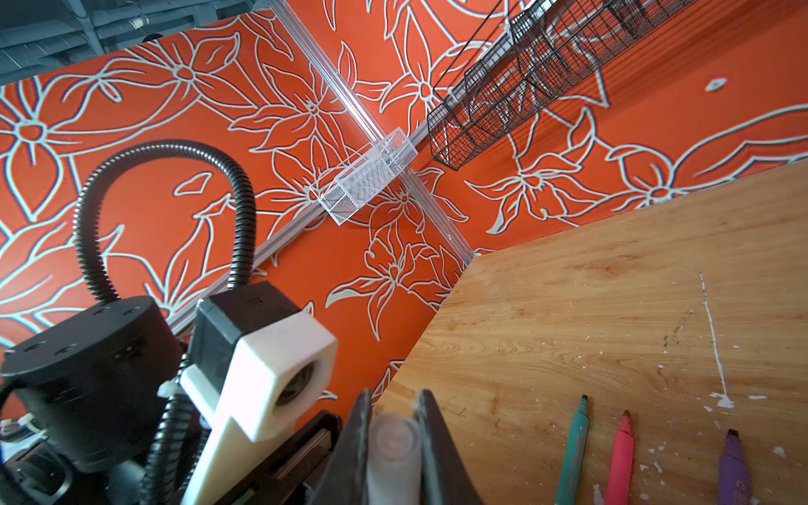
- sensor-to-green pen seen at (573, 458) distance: 29.6 centimeters.
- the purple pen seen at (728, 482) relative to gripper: Right 25.2 centimeters, down 15.7 centimeters and forward 5.0 centimeters.
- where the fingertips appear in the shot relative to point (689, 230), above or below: Below.
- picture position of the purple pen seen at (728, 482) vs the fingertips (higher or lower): Lower.
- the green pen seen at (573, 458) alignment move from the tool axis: Right 19.0 centimeters and down 23.3 centimeters.
